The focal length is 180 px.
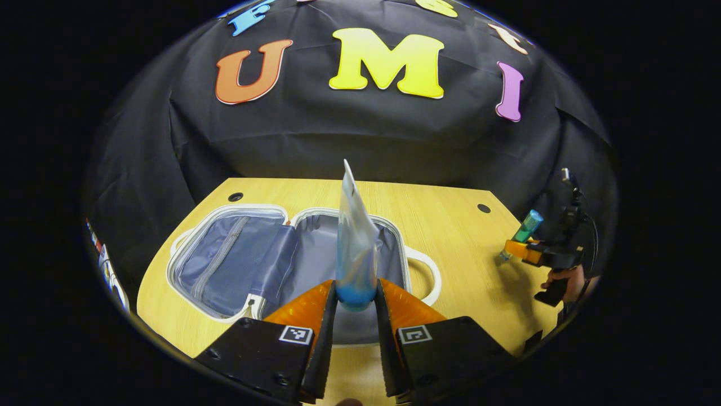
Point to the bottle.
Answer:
[524,228]

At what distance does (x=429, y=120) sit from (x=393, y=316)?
0.551 metres

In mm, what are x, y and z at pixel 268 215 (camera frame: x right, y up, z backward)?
(-190, -24, -337)

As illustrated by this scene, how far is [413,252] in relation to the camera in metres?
0.308

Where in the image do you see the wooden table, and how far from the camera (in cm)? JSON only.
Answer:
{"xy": [450, 237], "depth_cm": 38.3}

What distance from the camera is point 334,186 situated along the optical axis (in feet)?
1.822

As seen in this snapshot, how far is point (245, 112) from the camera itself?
41.8 cm

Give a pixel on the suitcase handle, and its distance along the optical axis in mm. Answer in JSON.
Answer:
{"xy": [428, 270], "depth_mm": 299}

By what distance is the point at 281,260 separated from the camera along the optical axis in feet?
0.788

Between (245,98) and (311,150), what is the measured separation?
32.2 cm

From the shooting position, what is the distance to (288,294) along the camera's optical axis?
0.746 feet

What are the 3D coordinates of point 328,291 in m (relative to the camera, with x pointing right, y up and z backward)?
(-0.023, -0.072, -0.117)

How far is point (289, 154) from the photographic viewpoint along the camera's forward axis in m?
0.522

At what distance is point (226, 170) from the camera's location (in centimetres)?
54.4

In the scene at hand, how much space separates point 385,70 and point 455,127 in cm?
29.2

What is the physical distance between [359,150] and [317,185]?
17.9 cm

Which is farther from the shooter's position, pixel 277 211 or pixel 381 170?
pixel 381 170

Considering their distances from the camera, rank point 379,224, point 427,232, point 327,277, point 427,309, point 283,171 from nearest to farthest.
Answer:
point 427,309
point 327,277
point 379,224
point 427,232
point 283,171

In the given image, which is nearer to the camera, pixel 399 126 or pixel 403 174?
pixel 399 126

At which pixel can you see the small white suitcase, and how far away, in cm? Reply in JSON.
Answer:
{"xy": [231, 256], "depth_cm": 24.3}

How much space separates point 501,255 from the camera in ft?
0.950

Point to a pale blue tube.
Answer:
(355,254)
